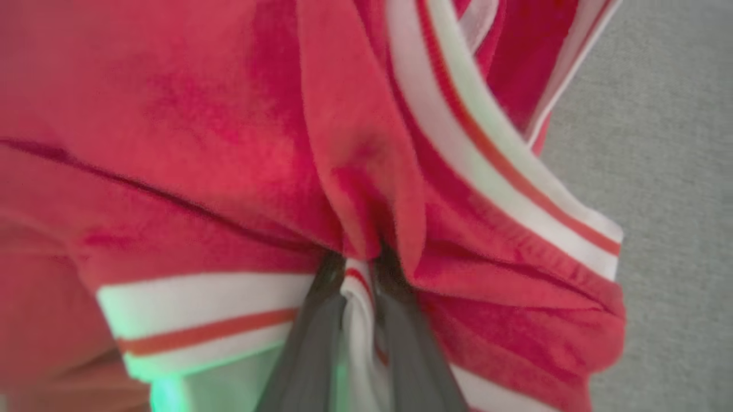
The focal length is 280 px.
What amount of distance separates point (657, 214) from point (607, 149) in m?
0.03

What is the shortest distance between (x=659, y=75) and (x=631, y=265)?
0.07 metres

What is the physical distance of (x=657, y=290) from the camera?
83 mm

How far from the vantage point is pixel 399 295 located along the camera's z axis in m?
0.08

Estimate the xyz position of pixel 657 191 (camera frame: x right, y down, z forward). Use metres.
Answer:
(0.095, -0.002, 0.087)

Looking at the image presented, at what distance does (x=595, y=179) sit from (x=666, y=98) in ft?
0.14

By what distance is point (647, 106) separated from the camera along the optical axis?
0.09m

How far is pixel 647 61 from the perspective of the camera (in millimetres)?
95

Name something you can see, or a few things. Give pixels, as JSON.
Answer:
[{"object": "shirt", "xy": [201, 142]}]

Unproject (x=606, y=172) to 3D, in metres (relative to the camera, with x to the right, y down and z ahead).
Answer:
(0.078, -0.008, 0.088)

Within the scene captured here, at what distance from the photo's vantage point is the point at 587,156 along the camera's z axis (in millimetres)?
89

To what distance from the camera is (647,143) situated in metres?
0.09

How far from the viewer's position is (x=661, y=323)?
0.08 meters

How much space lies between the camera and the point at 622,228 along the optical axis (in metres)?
0.09

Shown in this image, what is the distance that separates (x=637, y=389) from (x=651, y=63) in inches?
4.33
